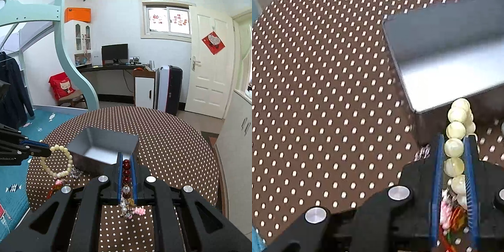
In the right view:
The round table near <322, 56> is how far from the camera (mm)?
around 298 millimeters
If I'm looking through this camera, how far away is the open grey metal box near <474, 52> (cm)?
around 26.3 centimeters
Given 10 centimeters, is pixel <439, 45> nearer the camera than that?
no
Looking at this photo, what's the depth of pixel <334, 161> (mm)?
around 243 millimeters
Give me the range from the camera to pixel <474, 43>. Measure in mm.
around 266 millimeters
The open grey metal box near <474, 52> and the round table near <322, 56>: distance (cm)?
around 17.2 centimeters
